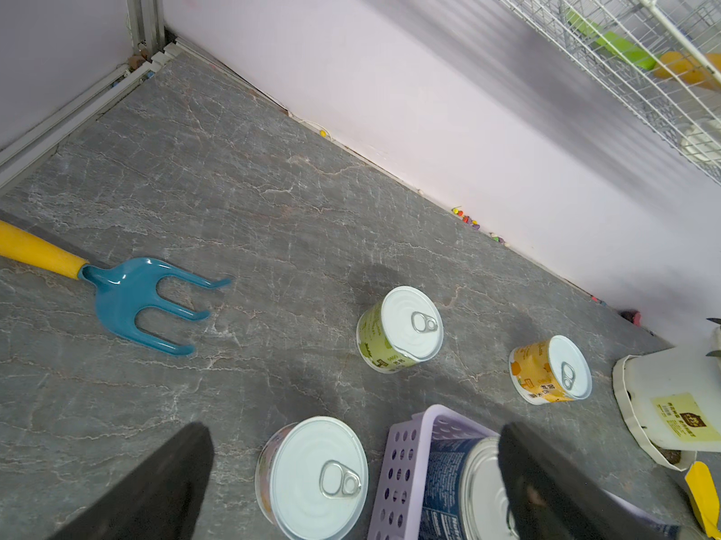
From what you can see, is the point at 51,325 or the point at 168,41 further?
the point at 168,41

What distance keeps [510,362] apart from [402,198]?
0.278 meters

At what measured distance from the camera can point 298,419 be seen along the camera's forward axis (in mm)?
289

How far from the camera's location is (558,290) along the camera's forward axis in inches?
22.75

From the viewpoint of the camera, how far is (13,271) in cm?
23.8

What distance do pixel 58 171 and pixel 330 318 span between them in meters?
0.302

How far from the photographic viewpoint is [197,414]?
0.254 metres

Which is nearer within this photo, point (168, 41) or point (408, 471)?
point (408, 471)

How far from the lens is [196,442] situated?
3.54 inches

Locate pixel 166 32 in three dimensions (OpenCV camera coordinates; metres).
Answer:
(-0.288, -0.330, 0.435)

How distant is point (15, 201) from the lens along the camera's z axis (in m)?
0.258

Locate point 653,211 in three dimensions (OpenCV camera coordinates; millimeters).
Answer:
(464, -88, 498)

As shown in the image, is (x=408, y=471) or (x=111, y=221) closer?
(x=408, y=471)

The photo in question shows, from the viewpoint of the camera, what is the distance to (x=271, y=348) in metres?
0.304

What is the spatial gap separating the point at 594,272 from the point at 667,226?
0.128 meters

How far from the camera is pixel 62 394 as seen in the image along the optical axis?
222 mm

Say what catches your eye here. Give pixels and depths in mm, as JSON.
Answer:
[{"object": "cans", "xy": [320, 471], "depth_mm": 225}, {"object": "counter", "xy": [194, 187], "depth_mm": 340}, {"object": "basket", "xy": [410, 471], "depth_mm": 238}]

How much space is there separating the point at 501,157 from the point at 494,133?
0.132 feet
